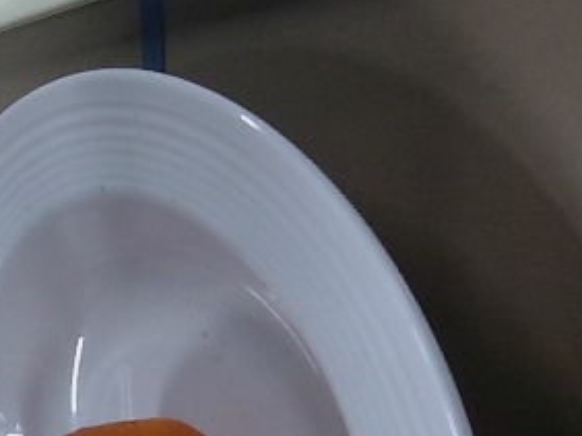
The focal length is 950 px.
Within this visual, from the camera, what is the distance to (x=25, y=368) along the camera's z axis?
0.944ft

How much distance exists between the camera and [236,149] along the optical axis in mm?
202

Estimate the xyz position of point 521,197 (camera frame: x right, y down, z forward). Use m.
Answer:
(0.045, -0.004, 0.195)

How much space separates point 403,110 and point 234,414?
0.090 meters

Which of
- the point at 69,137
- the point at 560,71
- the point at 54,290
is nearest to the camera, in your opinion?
the point at 560,71

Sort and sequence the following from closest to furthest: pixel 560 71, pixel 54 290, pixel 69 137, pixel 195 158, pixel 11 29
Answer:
pixel 560 71
pixel 195 158
pixel 69 137
pixel 54 290
pixel 11 29

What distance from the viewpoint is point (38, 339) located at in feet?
0.929

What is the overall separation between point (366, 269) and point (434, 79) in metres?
0.049

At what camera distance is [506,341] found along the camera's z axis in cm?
19.8

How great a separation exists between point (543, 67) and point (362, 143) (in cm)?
4.5

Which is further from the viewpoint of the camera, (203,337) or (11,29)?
(11,29)

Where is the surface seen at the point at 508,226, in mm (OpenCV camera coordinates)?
(43, 2, 196)

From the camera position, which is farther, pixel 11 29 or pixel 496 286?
pixel 11 29

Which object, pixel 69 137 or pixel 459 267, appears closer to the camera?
pixel 459 267

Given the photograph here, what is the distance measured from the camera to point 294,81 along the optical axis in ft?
0.760

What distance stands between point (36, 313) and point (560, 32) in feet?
0.551

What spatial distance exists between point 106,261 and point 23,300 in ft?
0.127

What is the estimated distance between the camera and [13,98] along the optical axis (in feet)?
1.028

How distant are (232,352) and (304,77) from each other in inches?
2.78

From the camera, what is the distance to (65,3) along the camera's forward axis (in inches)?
10.93

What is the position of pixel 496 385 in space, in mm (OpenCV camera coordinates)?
(42, 35, 200)

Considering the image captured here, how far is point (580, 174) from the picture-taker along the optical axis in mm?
187

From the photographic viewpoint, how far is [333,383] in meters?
0.190
